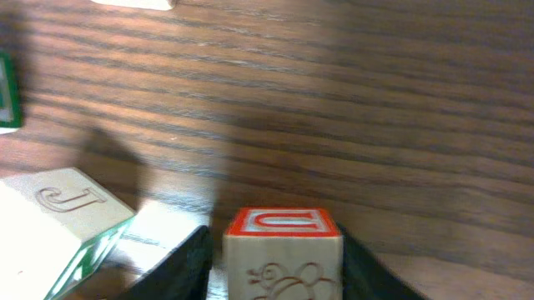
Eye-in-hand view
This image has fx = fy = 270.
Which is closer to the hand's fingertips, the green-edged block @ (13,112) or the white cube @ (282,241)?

The white cube

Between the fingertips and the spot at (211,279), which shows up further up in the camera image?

The fingertips

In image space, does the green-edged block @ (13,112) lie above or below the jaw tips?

Above

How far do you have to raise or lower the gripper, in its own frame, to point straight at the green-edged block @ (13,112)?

42 mm up

